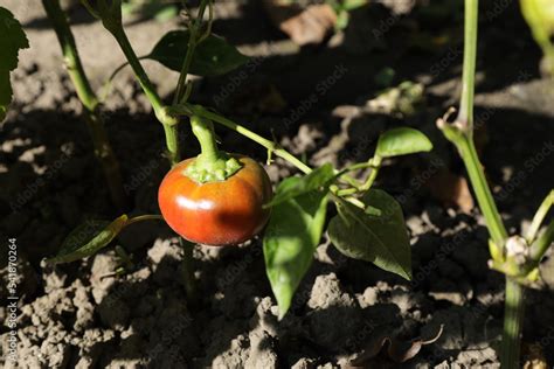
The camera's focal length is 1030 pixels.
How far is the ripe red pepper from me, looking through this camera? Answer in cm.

Approximately 49.8cm.

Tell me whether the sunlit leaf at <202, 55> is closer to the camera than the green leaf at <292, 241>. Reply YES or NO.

NO.

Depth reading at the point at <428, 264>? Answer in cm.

Approximately 66.7cm.

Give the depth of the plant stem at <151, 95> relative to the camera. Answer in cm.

Approximately 52.0cm.

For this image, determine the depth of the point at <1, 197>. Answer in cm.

Approximately 67.8cm.

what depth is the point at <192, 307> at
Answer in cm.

Approximately 63.5cm.

